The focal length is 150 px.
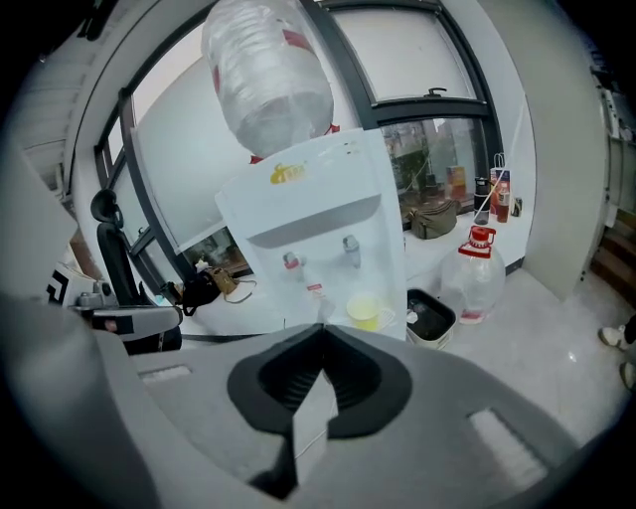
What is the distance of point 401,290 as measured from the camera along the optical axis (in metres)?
0.300

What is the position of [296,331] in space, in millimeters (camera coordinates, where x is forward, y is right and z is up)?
(96, -16, -55)

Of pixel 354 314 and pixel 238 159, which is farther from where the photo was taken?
pixel 238 159

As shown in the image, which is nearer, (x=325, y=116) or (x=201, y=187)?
(x=325, y=116)

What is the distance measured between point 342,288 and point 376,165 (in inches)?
10.10

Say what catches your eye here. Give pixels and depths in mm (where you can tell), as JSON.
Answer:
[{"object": "cup", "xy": [366, 311], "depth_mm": 317}, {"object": "black tray", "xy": [430, 315], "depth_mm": 557}, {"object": "red cap", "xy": [480, 235]}]

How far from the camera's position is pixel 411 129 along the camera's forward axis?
0.688 m

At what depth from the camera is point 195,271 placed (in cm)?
108.9

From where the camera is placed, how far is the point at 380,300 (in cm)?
32.5

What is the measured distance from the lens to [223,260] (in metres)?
1.163

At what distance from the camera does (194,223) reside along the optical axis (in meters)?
0.948

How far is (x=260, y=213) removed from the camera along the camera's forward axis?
0.774ft

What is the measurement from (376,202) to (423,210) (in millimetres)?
625

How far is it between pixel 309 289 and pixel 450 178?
126.6cm

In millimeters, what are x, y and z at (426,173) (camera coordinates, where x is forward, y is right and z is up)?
(834, 724, 536)

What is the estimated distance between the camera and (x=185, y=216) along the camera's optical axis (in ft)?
3.025

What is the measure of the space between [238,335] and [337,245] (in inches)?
40.97
